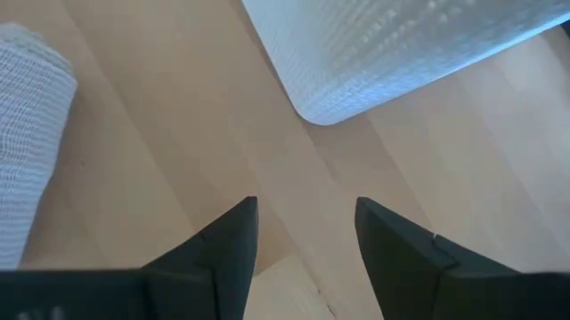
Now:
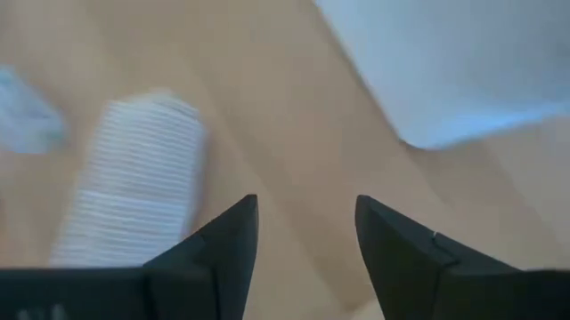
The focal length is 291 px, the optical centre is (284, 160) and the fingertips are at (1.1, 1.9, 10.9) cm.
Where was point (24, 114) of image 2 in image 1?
out of view
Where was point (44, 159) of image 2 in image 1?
out of view
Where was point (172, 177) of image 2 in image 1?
[28, 135]
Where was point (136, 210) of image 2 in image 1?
out of view
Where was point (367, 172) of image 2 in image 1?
[261, 143]
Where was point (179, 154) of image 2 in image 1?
[39, 107]
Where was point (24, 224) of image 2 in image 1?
out of view
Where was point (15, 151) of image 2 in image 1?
out of view
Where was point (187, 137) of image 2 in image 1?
[52, 89]
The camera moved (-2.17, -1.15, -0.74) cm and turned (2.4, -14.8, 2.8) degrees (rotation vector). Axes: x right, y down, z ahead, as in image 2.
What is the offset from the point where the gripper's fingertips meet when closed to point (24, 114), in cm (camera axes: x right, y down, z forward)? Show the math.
Match in image 1: out of view, so can't triangulate
Depth by eye ≈ 18.0 cm
Right of the camera ≈ -16.3 cm
Down from the camera ≈ -2.9 cm
From the fingertips = (right, down, depth) − fingertips = (-16.3, -2.9, 18.0) − (1.1, 1.9, 10.9) = (-17.4, -4.8, 7.1) cm
Between the fingers? no
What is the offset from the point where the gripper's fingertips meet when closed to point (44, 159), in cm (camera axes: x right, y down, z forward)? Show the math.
Match in image 1: out of view, so can't triangulate
Depth by eye ≈ 19.3 cm
Right of the camera ≈ -16.2 cm
Down from the camera ≈ 0.0 cm
From the fingertips = (right, down, depth) − fingertips = (-16.2, 0.0, 19.3) − (1.1, 1.9, 10.9) = (-17.3, -1.9, 8.4) cm
Between the fingers? no
